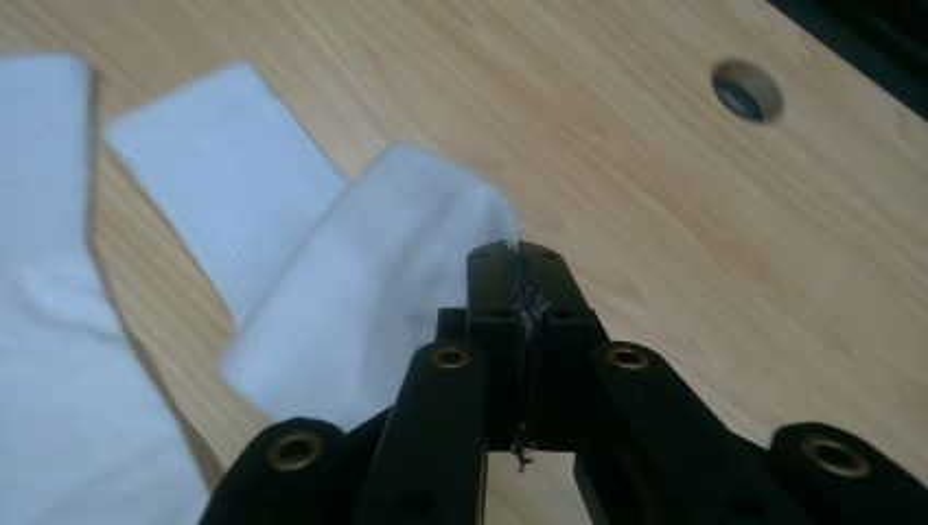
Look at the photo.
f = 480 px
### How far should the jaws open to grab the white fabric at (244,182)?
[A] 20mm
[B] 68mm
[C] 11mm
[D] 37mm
B

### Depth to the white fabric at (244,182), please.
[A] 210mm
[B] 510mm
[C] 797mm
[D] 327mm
A

